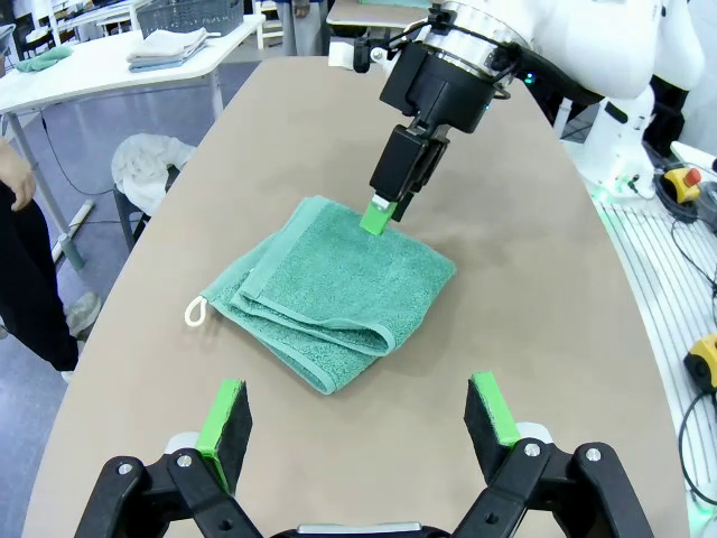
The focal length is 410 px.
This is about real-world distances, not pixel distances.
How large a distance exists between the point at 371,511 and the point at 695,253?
2.833 feet

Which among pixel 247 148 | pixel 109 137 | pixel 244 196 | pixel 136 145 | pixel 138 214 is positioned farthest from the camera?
pixel 109 137

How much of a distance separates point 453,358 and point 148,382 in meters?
0.278

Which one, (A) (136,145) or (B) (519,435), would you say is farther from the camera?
(A) (136,145)

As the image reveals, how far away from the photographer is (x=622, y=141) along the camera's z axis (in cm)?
68.7

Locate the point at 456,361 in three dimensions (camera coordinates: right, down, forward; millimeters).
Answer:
(91, 76, 354)

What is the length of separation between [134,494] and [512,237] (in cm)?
46.5

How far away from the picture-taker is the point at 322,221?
0.424 metres

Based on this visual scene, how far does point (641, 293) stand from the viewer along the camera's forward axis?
592mm

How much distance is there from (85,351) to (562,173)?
678mm

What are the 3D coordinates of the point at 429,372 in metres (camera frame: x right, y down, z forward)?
(0.065, 0.084, 0.347)

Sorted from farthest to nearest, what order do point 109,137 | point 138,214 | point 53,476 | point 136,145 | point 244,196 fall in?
point 109,137 → point 138,214 → point 136,145 → point 244,196 → point 53,476

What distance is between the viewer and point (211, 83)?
1.054m

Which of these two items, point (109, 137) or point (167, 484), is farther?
point (109, 137)

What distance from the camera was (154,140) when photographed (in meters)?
1.290

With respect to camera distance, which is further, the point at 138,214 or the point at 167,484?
the point at 138,214

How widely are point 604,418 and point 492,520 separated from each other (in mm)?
324

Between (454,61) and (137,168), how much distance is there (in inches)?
49.94

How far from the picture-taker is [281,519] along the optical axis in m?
0.261

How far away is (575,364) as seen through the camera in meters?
0.351

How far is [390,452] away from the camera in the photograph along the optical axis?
300mm

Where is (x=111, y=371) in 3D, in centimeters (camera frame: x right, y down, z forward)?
(-23.2, 9.0, 33.1)

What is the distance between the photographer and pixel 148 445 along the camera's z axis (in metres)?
0.289
